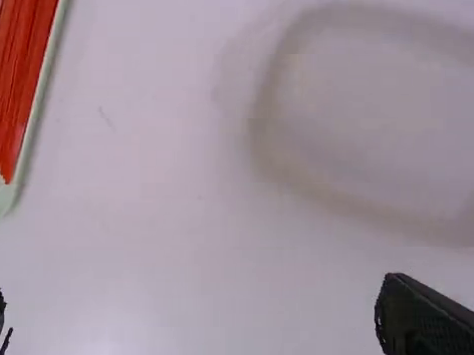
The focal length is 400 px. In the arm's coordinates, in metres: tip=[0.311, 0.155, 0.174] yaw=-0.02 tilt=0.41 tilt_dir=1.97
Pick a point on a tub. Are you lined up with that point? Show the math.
Tub: pixel (379, 120)
Where the gripper would land: (241, 178)
Error right in the picture ≈ 0.097 m
Error up in the picture ≈ 0.042 m
Picture right, in the arm's axes = (cos(yaw), sin(yaw)) = (cos(-0.02), sin(-0.02)) = (1.000, -0.020)
Picture up, in the arm's axes = (-sin(yaw), cos(yaw)) = (0.020, 1.000)
Move = error right · picture right + error up · picture up = 0.097 · (1.000, -0.020) + 0.042 · (0.020, 1.000) = (0.098, 0.040) m
Target = tip + move = (0.311, 0.155) + (0.098, 0.040) = (0.409, 0.195) m
Length of the move = √(0.098² + 0.040²) = 0.106 m
Lined up (within 0.02 m)? 0.106 ≥ 0.02, so no
